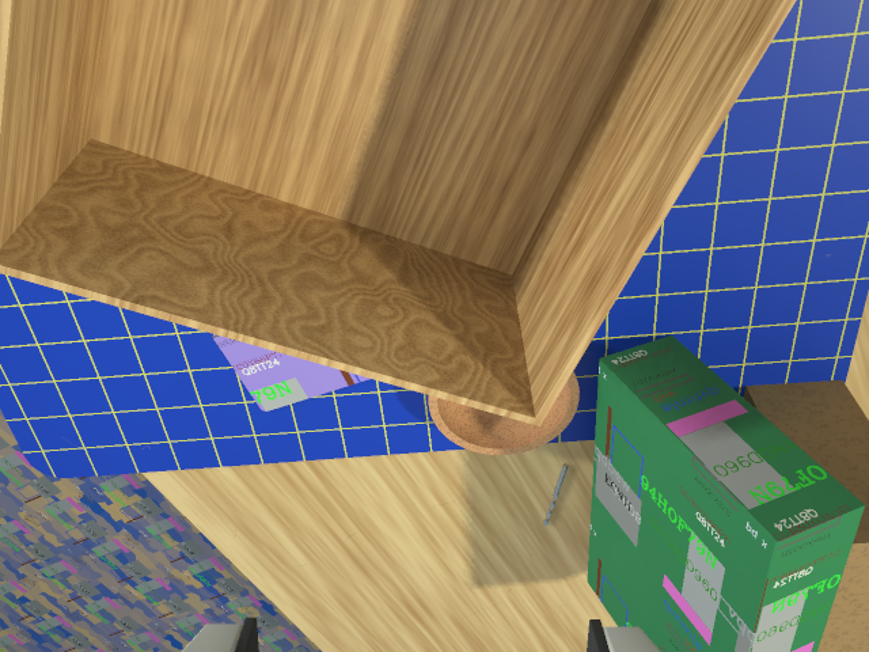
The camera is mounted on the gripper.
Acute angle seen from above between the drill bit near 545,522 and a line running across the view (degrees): 81
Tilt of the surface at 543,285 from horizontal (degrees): 90
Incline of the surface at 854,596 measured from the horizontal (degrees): 0
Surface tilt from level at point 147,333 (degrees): 0
